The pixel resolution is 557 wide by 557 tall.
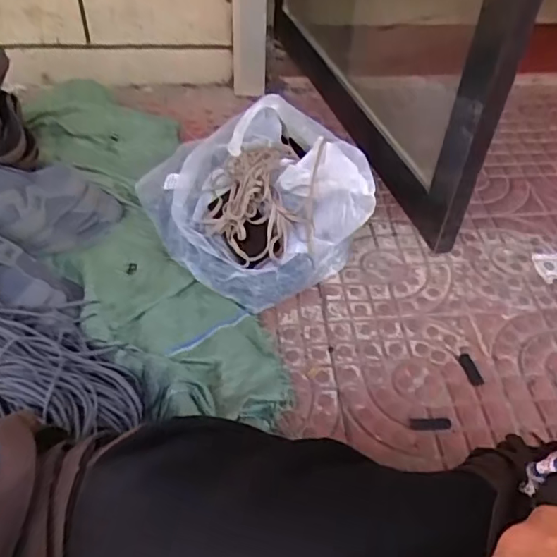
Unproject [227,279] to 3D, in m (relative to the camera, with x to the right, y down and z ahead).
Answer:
(-0.088, 0.002, 0.947)

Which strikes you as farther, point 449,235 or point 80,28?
point 80,28

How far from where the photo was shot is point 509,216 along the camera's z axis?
3.912 ft

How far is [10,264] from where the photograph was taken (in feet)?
2.88

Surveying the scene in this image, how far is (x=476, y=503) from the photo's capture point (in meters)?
0.30

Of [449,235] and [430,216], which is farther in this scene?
[430,216]

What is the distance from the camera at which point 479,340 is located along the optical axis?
930 mm

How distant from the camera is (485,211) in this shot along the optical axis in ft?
3.88

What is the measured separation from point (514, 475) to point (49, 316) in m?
0.71

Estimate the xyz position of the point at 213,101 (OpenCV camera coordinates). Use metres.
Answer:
(-0.167, -0.454, 1.416)

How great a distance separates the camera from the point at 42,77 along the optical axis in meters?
1.40

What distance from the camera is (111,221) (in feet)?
3.51

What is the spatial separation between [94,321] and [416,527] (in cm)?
70.7

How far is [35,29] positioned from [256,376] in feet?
3.31

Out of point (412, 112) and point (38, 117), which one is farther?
point (412, 112)

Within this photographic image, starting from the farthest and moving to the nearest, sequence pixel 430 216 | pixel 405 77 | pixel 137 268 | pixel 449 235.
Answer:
pixel 405 77 > pixel 430 216 > pixel 137 268 > pixel 449 235

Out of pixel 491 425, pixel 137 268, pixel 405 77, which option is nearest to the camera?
pixel 491 425

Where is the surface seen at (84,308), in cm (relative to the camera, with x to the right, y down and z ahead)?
(-31.1, 4.8, 88.5)

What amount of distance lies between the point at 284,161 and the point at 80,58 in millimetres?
701

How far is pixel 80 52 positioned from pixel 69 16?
0.279 feet

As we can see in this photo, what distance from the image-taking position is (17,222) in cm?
93.6

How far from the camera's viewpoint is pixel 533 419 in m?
0.84

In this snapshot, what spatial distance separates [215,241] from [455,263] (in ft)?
1.50
